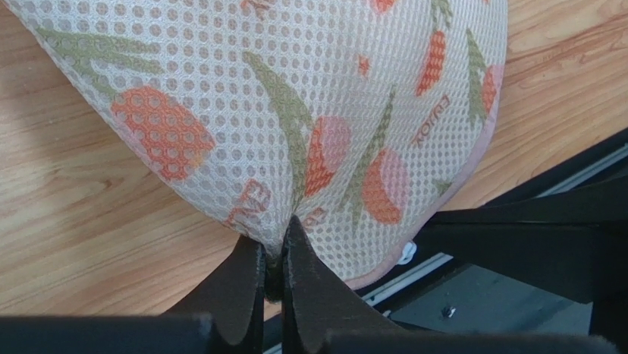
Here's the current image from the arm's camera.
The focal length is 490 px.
[request] Which of these two is further from the camera: the point at (557, 282), the point at (14, 284)?
[reply] The point at (557, 282)
[request] How far is the point at (579, 30) from me, looking through this camera? Give it in centimetres. A rough figure will do.
[reply] Approx. 28 cm
[request] does the point at (532, 205) sit further than 40 cm away from the lens
[reply] No
[request] Depth check: which is nearer the camera, the point at (230, 215) or the point at (412, 303)?
[reply] The point at (230, 215)
